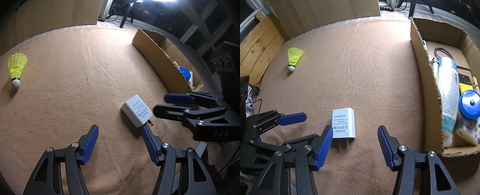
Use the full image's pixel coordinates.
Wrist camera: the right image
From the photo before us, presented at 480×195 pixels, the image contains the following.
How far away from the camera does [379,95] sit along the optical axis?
0.581 feet

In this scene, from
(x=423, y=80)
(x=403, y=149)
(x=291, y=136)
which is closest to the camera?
(x=403, y=149)

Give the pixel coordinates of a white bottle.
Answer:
(448, 91)

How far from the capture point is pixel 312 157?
6.5cm

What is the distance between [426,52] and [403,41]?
0.420ft

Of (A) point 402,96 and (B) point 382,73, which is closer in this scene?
(A) point 402,96

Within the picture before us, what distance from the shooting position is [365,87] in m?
0.191

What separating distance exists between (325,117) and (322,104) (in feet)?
0.098

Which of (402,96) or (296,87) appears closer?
(402,96)

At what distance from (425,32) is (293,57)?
38.5 centimetres

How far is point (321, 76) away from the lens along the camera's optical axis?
0.233 m

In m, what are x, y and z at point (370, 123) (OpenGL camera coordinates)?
(0.017, -0.042, -0.162)

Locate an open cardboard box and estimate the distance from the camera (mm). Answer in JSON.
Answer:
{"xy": [428, 88], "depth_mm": 124}

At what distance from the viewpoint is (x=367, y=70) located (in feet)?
0.673

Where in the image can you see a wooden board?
[324,4]

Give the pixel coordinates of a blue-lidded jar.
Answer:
[470, 104]

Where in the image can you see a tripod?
(413, 1)

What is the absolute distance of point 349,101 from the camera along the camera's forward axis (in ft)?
0.613

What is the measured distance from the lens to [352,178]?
0.425 feet

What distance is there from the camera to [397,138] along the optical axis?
0.141 meters

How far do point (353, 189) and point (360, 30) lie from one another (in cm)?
39.3

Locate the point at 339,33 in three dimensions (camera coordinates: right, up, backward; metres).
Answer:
(-0.068, 0.217, -0.300)
